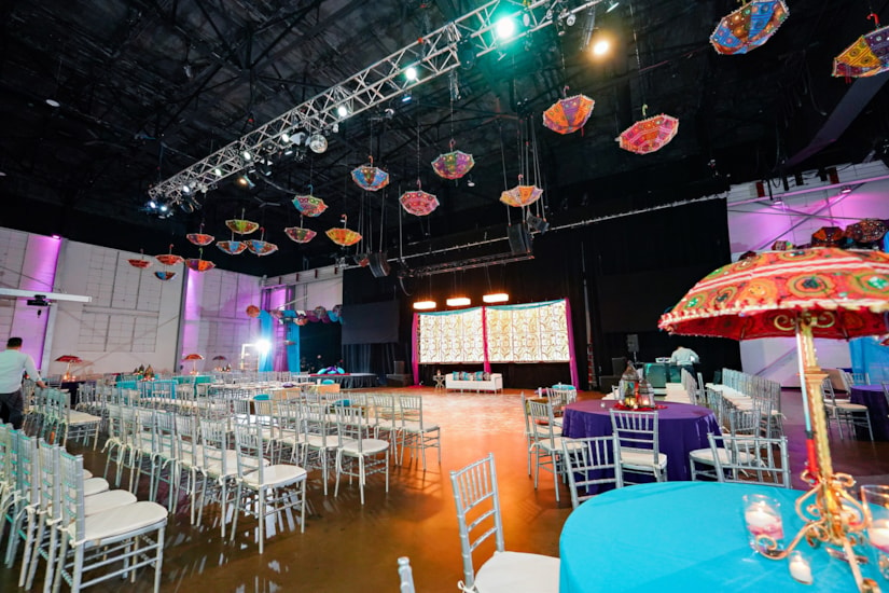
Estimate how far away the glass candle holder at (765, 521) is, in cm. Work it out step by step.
Edges: (755, 493), (755, 548)
Physical size ≈ 17.5 cm
Size in pixels = 548 − 493 = 55 px
Focal length ≈ 380 px
Distance from the camera = focal length × physical size ÷ size in pixels = 380 × 17.5 ÷ 55 = 120.9 cm
